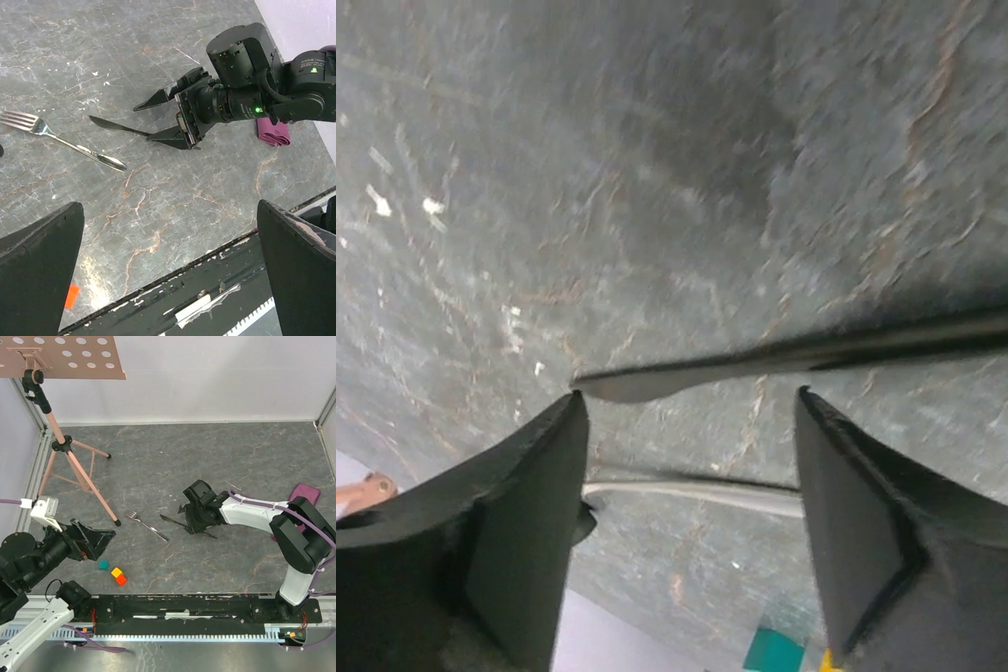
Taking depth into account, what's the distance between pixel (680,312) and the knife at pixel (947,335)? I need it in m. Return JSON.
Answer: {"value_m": 0.067}
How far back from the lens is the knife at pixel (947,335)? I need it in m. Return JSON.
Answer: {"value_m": 0.117}
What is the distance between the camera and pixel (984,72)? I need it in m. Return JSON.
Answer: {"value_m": 0.081}
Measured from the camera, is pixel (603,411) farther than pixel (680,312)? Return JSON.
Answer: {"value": true}
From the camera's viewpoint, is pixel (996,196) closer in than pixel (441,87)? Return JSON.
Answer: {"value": true}
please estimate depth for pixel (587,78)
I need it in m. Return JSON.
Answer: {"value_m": 0.115}
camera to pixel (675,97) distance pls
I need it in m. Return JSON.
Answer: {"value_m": 0.109}
